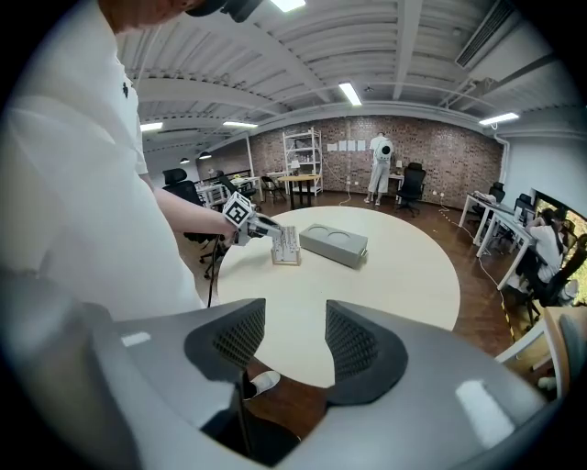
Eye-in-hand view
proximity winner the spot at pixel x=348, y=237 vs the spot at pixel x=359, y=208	the spot at pixel x=348, y=237
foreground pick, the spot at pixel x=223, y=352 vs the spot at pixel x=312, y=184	the spot at pixel x=223, y=352
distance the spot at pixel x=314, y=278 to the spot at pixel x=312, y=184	4101 mm
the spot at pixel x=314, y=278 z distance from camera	426 mm
